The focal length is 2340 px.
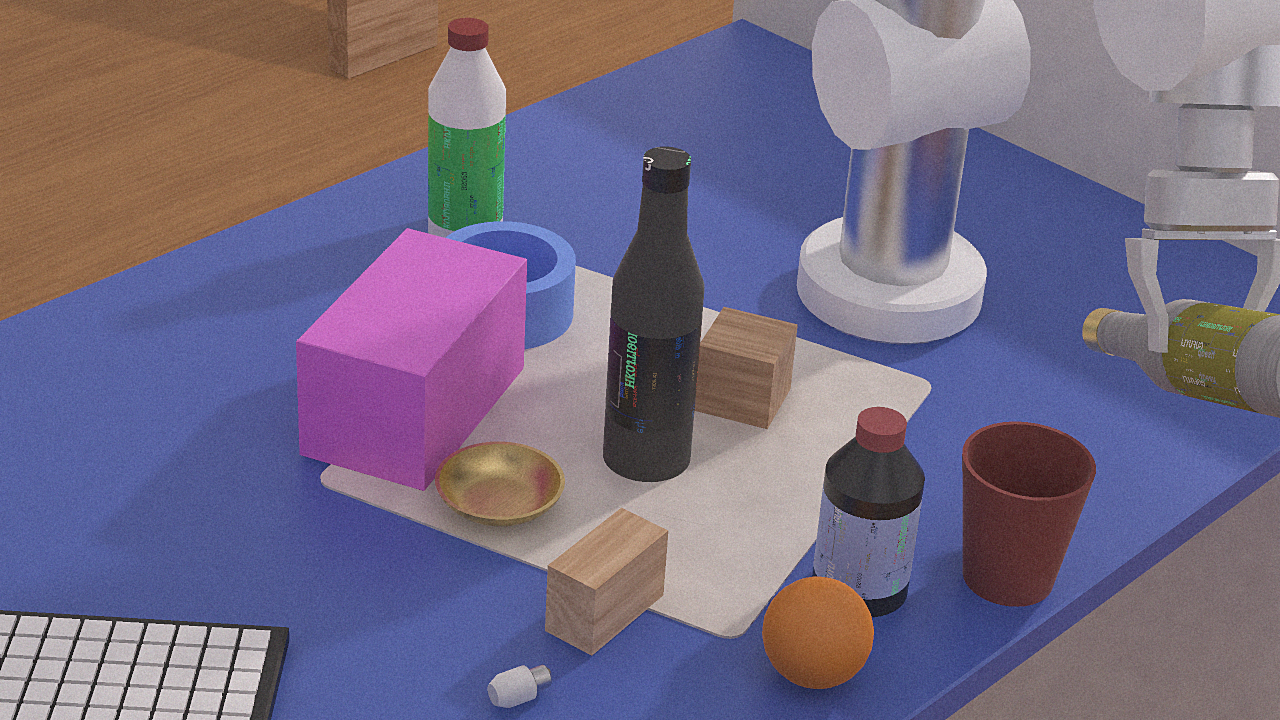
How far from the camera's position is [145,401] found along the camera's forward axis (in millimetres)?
1620

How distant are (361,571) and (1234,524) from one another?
0.85m

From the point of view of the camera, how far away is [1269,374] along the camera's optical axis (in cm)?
134.7

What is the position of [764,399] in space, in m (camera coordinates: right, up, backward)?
(0.086, -0.027, -1.618)

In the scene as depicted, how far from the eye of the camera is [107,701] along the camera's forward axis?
1.34 m

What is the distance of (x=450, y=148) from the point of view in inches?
69.51

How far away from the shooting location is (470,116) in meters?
1.75

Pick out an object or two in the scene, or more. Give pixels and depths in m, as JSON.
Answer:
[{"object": "plug", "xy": [518, 685], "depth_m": 1.372}, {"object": "bowl", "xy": [499, 483], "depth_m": 1.554}]

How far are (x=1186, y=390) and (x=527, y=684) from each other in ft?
1.45

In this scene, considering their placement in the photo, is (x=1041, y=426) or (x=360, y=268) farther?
(x=360, y=268)

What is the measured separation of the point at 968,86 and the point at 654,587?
439mm

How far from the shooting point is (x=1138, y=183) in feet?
6.32

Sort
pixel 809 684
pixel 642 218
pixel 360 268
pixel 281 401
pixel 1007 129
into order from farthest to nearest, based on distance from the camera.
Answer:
pixel 1007 129
pixel 360 268
pixel 281 401
pixel 642 218
pixel 809 684

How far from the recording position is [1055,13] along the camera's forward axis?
1923 millimetres

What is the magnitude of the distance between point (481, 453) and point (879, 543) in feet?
0.94

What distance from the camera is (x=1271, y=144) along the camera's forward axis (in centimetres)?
182.1

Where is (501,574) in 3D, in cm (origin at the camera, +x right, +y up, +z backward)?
(-8.8, -13.6, -148.5)

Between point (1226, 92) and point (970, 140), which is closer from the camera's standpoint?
point (1226, 92)
